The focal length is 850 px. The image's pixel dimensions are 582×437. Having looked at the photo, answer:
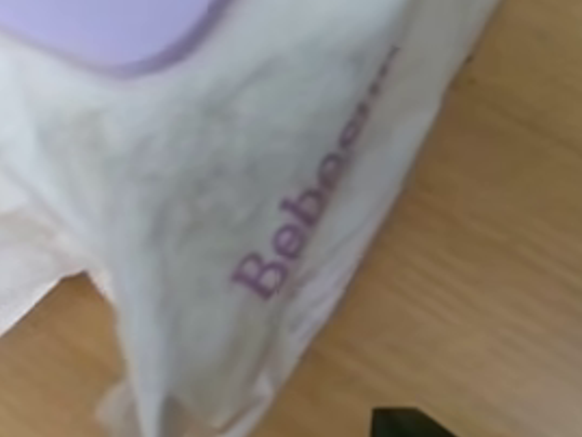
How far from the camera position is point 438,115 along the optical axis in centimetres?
20.2

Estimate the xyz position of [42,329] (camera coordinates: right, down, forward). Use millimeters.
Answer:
(-62, 28, 205)

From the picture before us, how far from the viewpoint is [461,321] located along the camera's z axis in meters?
0.187

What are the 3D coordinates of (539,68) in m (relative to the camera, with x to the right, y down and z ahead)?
(0.057, -0.034, 0.202)

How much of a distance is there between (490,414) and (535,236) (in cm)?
4.0

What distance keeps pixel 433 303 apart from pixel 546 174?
0.127ft

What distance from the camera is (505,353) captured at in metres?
0.184

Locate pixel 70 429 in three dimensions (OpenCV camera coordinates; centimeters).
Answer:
(-5.3, 5.1, 19.6)

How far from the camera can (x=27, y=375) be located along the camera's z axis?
20.2cm

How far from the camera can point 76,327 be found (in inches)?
8.02

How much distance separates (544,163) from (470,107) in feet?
0.070

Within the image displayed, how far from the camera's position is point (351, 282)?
0.639 feet

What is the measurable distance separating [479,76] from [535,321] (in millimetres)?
59

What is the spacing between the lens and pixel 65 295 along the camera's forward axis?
0.680 ft

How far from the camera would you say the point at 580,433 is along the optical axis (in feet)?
0.580

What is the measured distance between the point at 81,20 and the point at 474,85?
0.095 metres

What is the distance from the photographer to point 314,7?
155 mm
